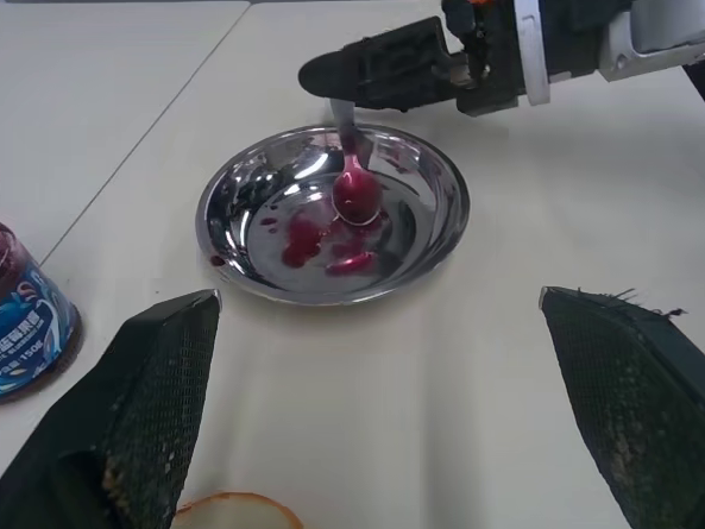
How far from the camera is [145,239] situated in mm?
260

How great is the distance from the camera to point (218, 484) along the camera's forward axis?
0.169m

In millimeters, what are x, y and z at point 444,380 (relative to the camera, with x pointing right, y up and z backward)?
(37, -48, -194)

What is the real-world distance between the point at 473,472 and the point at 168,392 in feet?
0.435

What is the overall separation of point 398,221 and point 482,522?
0.481ft

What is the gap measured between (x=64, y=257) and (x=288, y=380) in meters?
0.153

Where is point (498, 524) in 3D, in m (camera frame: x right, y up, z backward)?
(0.049, -0.087, -0.157)

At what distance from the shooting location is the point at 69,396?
0.201 ft

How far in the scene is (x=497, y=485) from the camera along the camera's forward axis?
0.165m

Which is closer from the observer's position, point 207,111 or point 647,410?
point 647,410

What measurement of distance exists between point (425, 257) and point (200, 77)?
28.5 cm

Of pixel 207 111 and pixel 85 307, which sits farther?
pixel 207 111

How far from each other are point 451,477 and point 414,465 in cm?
1.3

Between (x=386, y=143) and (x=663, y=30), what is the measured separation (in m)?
0.135

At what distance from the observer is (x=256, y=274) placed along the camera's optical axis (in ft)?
0.760

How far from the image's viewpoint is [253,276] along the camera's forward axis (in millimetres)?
225

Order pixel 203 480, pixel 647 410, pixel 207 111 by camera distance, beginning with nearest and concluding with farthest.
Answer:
1. pixel 647 410
2. pixel 203 480
3. pixel 207 111

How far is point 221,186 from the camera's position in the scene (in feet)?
0.827

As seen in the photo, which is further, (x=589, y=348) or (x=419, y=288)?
(x=419, y=288)

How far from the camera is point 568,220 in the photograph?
251 millimetres

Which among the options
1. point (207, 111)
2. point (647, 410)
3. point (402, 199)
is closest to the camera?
point (647, 410)

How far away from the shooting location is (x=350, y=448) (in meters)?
0.177

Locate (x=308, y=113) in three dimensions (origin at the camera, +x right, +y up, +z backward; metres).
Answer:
(-0.032, 0.109, -0.337)
